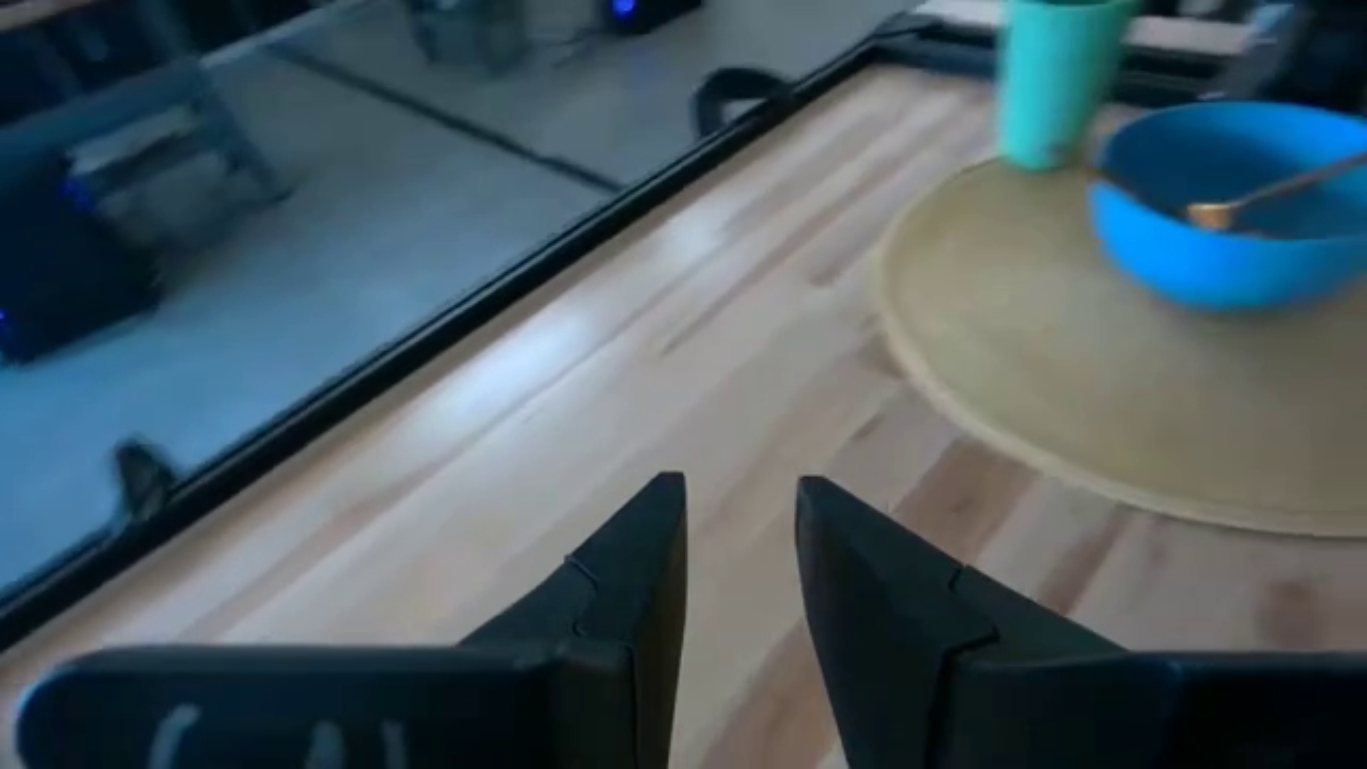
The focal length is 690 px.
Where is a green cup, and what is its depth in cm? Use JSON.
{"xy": [1064, 33], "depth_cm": 45.1}
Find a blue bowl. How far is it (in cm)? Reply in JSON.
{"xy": [1199, 152], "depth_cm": 43.8}
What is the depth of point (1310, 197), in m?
0.404
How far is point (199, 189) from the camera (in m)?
2.917
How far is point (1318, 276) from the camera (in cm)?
34.5
